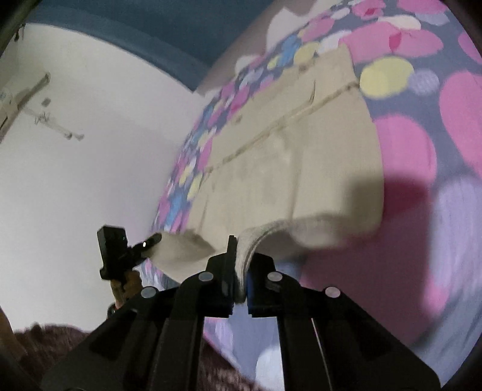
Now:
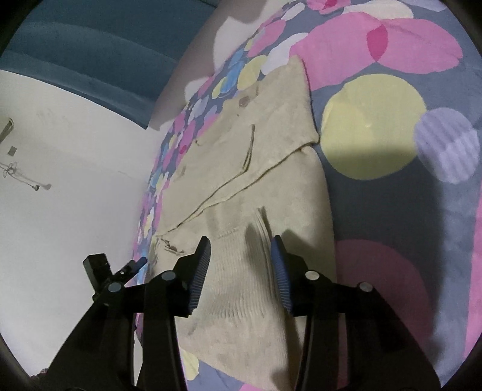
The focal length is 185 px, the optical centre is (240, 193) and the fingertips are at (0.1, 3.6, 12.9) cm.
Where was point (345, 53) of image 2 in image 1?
[375, 46]
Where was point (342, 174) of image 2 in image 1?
[373, 98]
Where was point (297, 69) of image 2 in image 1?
[345, 51]
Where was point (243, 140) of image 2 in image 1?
[306, 88]
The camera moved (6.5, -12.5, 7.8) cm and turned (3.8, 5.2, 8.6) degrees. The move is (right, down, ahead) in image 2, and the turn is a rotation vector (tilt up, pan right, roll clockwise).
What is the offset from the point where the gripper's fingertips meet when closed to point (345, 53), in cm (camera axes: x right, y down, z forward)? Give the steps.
Match in image 1: (375, 46)
Lens distortion: too large to triangulate
Estimated depth ~ 13.2 cm
Right of the camera ~ 11.5 cm
Down from the camera ~ -15.4 cm
Offset = (right, down, depth) - fingertips = (11.5, -15.4, 13.2) - (0.1, 3.6, 12.9) = (11.4, -19.0, 0.3) cm
Between the fingers? no
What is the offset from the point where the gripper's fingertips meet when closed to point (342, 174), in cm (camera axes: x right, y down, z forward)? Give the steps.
Match in image 1: (373, 98)
Lens distortion: too large to triangulate
Estimated depth ~ 11.5 cm
Right of the camera ~ 7.2 cm
Down from the camera ~ -1.3 cm
Offset = (right, down, depth) - fingertips = (7.2, -1.3, 11.5) - (0.1, 3.6, 12.9) = (7.1, -4.9, -1.4) cm
Between the fingers? no
